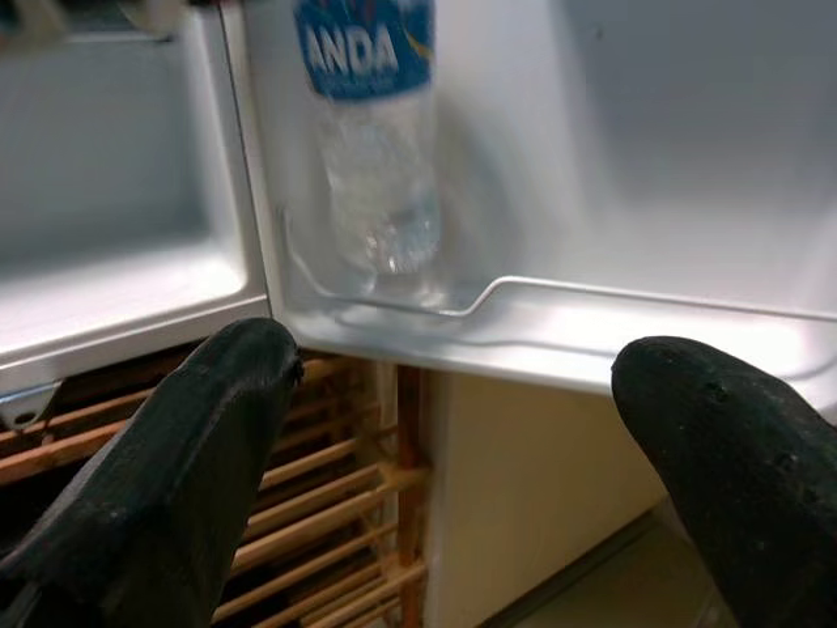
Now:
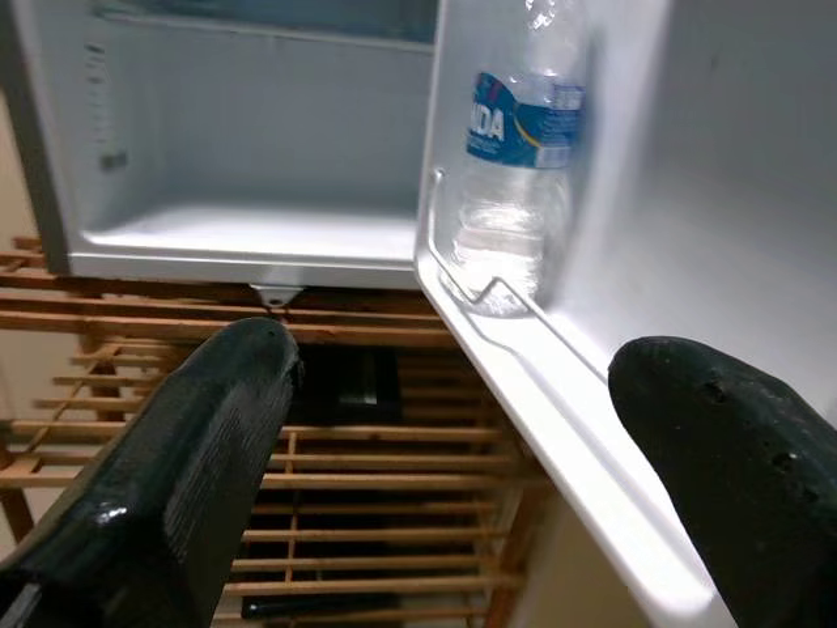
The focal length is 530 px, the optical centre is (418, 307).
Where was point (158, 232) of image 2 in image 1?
out of view
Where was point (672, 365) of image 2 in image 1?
on the gripper
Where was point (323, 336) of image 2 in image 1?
hidden
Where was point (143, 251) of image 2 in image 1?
out of view
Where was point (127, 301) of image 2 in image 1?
out of view
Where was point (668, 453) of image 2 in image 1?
on the gripper
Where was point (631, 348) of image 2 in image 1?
on the gripper
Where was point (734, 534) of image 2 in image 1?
on the gripper
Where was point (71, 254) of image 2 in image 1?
out of view
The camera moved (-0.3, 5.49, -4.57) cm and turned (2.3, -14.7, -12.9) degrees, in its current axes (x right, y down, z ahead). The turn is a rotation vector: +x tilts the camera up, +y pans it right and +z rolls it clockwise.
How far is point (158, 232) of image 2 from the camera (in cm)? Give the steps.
Same point in image 1: out of view, so can't triangulate
Depth by eye ~ 50.4 cm
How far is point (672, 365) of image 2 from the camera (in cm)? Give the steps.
Same point in image 1: it moves with the camera, so can't triangulate
Depth by eye ~ 8.3 cm
